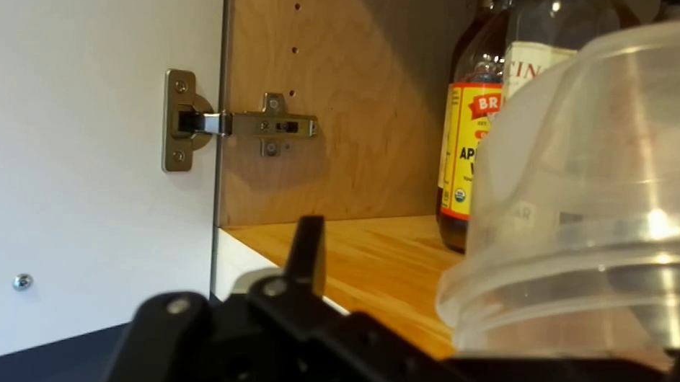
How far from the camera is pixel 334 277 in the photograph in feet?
0.956

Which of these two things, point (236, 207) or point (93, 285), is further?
point (236, 207)

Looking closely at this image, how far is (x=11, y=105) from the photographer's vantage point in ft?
0.918

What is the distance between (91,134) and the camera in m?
0.309

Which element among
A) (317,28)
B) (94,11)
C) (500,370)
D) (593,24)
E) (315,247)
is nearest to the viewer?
(500,370)

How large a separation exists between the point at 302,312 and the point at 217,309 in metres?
0.022

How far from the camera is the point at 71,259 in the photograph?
311 millimetres

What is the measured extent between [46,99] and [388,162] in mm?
262

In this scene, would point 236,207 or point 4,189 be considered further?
point 236,207

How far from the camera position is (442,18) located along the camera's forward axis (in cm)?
46.6

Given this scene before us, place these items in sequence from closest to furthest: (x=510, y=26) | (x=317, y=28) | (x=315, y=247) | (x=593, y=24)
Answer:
(x=315, y=247) < (x=593, y=24) < (x=510, y=26) < (x=317, y=28)

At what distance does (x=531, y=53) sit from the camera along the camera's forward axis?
251 mm

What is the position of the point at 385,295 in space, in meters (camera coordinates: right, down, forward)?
(0.023, 0.053, 0.267)

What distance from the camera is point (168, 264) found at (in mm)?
357

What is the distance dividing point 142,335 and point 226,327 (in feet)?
0.057

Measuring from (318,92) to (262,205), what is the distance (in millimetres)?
97

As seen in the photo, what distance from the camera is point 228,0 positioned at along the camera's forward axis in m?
0.361

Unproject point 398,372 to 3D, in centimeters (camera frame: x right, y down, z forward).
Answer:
(0.9, 2.9, 8.4)

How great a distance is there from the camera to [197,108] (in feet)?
1.161

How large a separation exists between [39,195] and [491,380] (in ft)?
0.916

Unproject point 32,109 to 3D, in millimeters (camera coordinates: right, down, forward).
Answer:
(-162, -43, 286)

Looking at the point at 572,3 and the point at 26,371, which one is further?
the point at 26,371

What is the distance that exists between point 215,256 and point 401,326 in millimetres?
195
